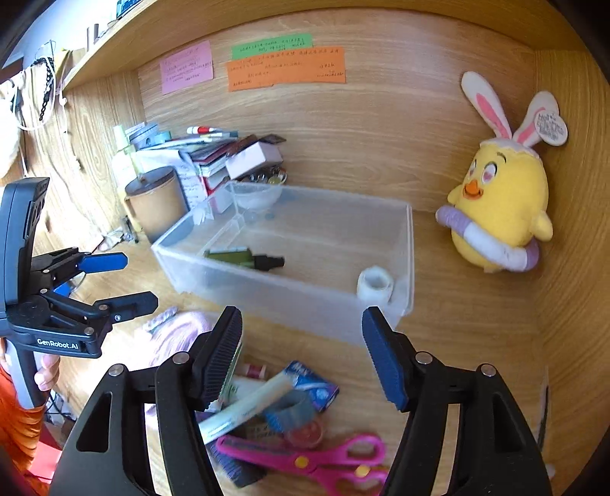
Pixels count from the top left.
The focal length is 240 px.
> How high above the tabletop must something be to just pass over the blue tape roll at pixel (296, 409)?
~3.9 cm.
